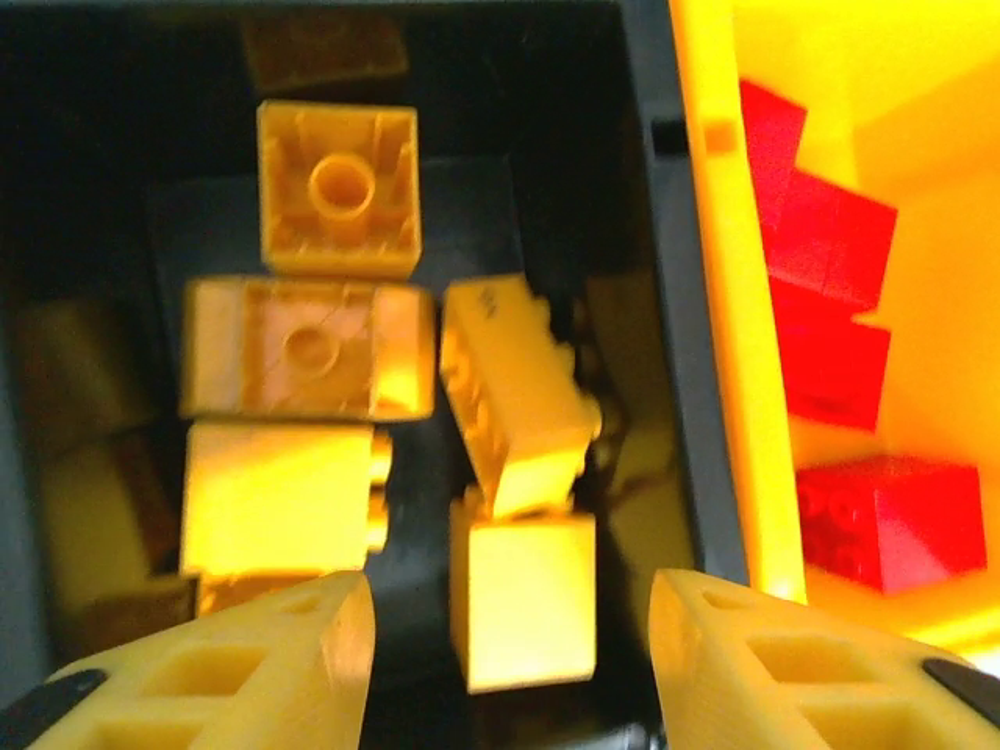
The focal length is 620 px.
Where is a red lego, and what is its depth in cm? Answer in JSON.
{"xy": [891, 522], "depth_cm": 17.2}
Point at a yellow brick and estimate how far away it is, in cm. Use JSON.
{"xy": [522, 574], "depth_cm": 14.5}
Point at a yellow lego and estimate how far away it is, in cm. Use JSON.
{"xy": [275, 347], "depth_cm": 14.2}
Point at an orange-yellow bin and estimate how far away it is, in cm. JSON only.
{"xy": [894, 78], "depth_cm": 18.0}
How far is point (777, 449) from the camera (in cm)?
11.0
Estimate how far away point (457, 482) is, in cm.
17.4
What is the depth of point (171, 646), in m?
0.069
